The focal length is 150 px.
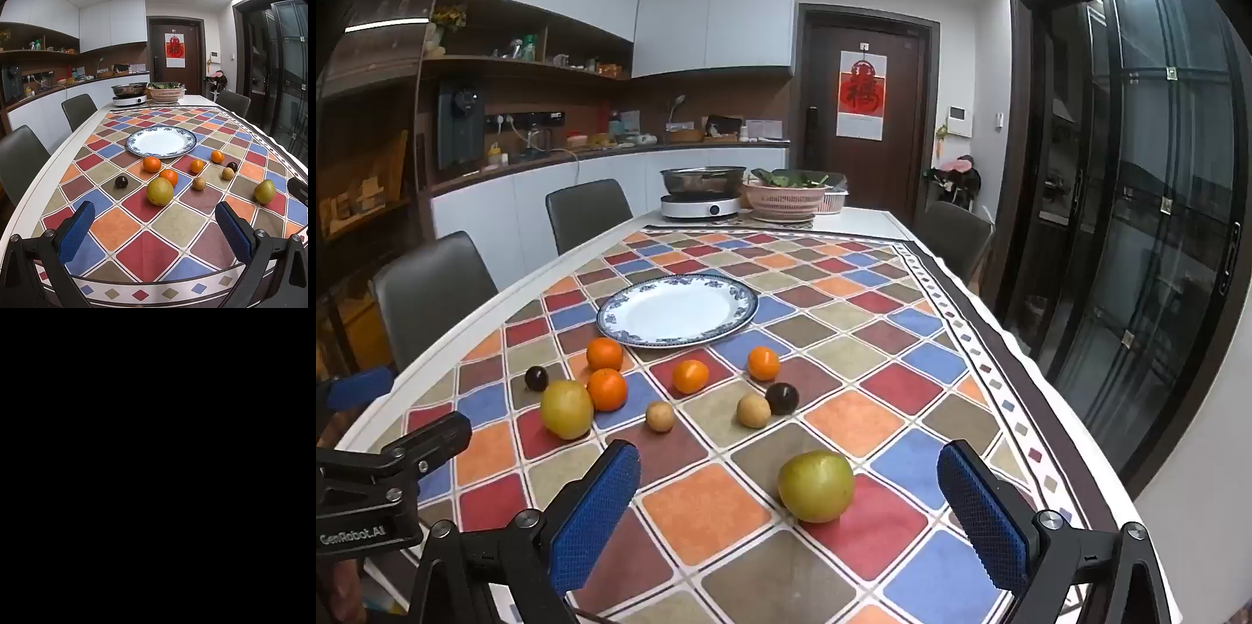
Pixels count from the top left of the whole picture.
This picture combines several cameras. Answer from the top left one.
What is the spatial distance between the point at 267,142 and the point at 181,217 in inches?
19.15

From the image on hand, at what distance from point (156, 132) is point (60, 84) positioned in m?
1.685

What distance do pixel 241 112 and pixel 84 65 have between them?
238.8cm

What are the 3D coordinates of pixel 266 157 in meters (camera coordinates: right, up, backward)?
(0.354, -0.006, -0.361)

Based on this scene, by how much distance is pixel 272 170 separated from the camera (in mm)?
304

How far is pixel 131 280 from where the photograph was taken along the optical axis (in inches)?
5.36

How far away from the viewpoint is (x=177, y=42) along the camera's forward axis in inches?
77.93

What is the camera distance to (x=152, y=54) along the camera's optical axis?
80.75 inches

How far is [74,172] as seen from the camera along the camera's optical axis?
34.8cm

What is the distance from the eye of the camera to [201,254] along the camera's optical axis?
0.163m

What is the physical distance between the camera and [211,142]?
451 millimetres

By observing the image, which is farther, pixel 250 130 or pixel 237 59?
pixel 237 59

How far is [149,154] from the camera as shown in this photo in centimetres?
38.7

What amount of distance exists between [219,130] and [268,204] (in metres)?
0.374

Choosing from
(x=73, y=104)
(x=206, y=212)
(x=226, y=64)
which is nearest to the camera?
(x=206, y=212)

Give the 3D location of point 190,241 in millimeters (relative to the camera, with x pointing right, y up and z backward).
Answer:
(55, -131, -186)

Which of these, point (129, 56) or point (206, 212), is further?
point (129, 56)

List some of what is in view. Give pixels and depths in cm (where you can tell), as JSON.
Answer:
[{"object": "checked tablecloth", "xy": [146, 251], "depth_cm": 17.7}, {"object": "orange", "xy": [168, 177]}, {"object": "plate", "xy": [132, 140], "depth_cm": 46.6}]
